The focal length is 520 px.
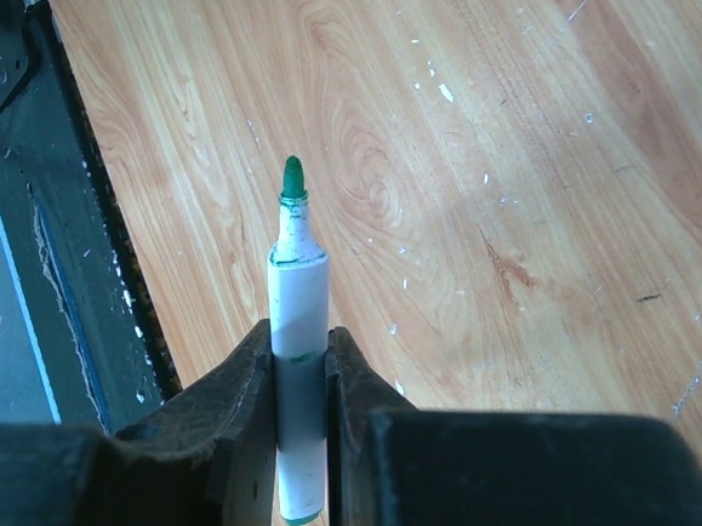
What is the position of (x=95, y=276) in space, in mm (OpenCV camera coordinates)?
(-173, 9, 342)

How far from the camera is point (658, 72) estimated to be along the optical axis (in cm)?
17.3

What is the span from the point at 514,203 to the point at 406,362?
0.081 m

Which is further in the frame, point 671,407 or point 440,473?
point 671,407

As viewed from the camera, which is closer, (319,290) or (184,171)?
(319,290)

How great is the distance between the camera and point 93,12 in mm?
326

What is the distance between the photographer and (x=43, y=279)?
0.372m

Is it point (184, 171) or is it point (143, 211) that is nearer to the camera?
point (184, 171)

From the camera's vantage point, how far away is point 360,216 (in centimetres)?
23.4

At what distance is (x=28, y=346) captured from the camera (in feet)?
1.280

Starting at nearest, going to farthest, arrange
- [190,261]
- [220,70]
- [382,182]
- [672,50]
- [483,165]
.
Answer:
[672,50], [483,165], [382,182], [220,70], [190,261]

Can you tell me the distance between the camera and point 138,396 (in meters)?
0.326

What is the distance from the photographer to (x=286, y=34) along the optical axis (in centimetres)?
24.9

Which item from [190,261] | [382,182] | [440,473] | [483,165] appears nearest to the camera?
[440,473]

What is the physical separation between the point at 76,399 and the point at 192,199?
0.184 m

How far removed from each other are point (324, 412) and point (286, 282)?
0.113 ft

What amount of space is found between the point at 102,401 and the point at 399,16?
302 mm

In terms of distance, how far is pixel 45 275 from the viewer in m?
0.371

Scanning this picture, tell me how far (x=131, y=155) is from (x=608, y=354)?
0.277 metres

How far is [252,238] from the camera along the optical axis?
268mm

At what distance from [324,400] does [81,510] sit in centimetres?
8.8

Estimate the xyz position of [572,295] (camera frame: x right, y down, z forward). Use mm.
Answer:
(79, 12, 191)

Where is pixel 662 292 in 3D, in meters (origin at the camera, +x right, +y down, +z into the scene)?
(0.103, 0.010, 0.177)
